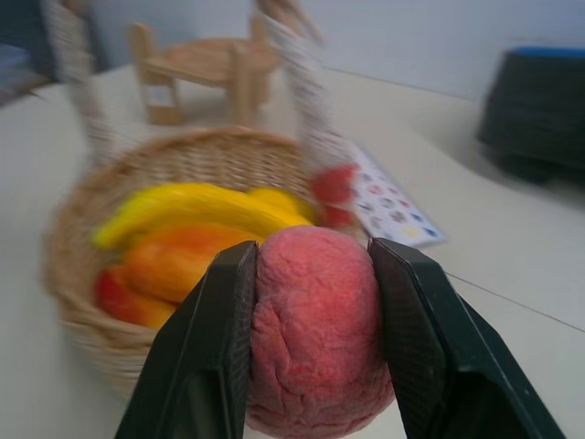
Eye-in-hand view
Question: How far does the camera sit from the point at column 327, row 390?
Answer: 7.2 cm, roughly.

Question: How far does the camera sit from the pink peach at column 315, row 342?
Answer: 7.3 cm, roughly.

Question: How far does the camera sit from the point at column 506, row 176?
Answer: 43.9 cm, roughly.

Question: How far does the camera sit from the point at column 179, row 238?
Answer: 23.8 cm, roughly.

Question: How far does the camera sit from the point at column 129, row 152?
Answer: 27.0 cm, roughly.

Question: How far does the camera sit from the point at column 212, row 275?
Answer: 7.1 cm, roughly.

